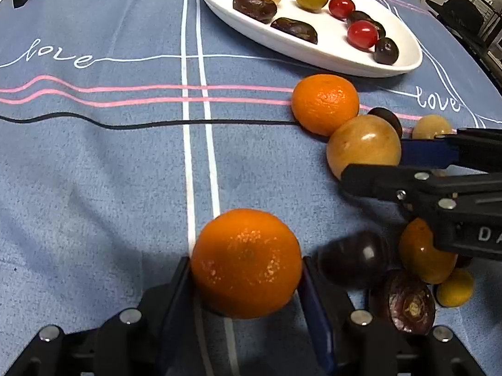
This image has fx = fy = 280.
How much jaw opening does the orange fruit at (245, 257) require? 4.3cm
At what distance from the camera does the dark brown fruit at (402, 301) appear? 11.9cm
Give an estimate of the distance between the orange fruit at (245, 257) and the dark brown fruit at (402, 301). 8.7cm
